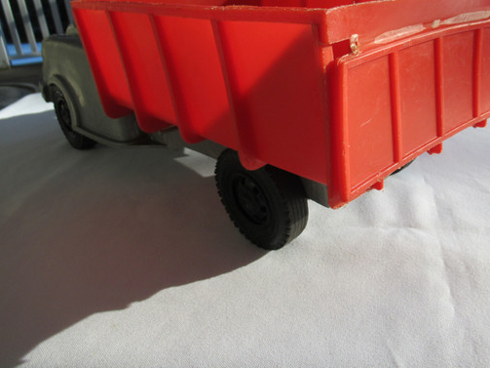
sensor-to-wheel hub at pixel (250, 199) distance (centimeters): 35.2
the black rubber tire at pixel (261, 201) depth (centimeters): 34.1
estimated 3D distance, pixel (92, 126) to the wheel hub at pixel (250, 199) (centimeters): 17.0
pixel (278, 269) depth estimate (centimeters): 33.5
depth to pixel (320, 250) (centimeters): 34.9
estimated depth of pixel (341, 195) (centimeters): 27.8
